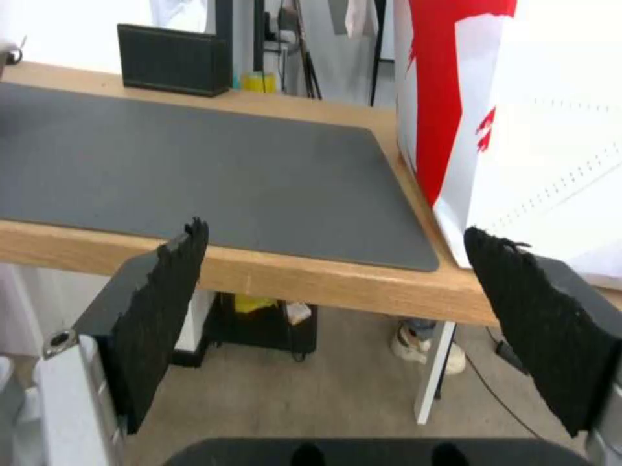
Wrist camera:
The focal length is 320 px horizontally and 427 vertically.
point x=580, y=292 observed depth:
8.3 cm
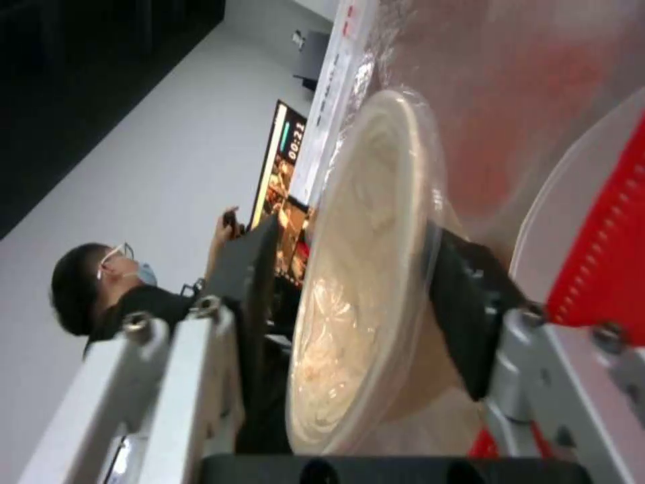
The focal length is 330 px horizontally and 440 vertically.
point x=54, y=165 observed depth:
346.5 cm
